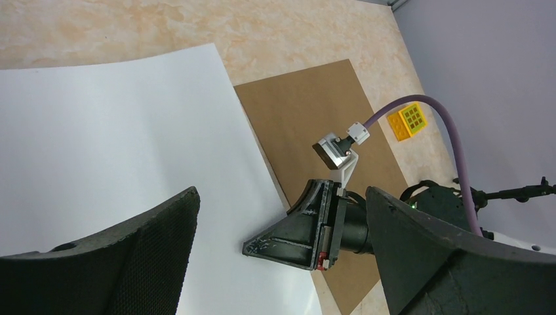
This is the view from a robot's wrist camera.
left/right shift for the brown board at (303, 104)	right 3.8 centimetres
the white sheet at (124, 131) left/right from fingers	left 19.1 centimetres
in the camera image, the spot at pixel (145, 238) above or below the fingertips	below
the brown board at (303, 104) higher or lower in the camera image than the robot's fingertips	higher
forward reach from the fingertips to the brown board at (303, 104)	32.2 centimetres
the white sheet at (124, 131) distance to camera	33.9 centimetres
